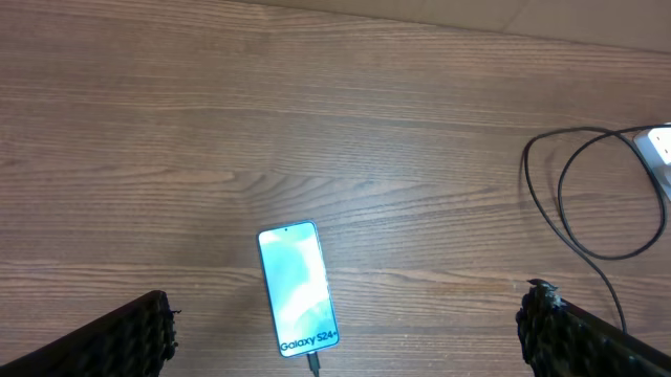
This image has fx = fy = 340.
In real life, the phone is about 159mm long.
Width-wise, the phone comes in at 75mm.
